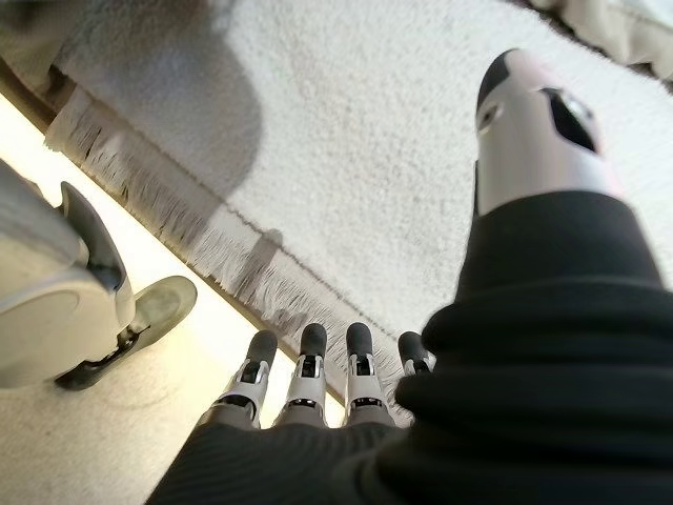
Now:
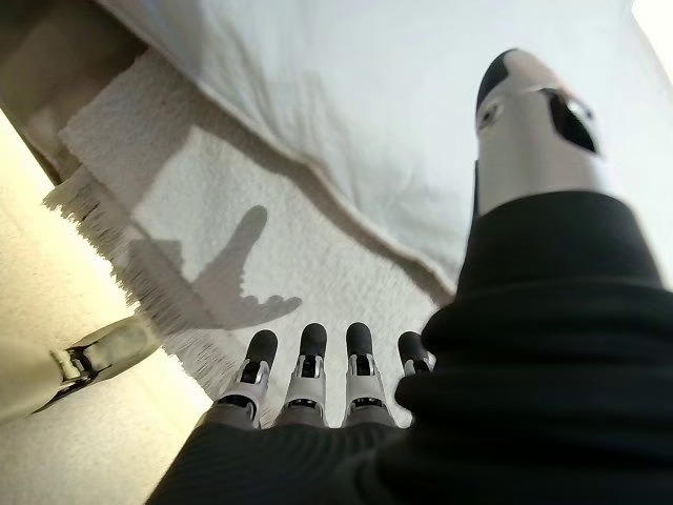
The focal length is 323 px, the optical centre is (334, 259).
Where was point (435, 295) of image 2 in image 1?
hidden
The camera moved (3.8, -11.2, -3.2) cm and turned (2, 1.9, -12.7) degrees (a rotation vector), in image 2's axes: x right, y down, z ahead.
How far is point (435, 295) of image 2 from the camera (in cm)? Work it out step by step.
In image 1: hidden, so can't triangulate
Estimated depth ≈ 25.8 cm
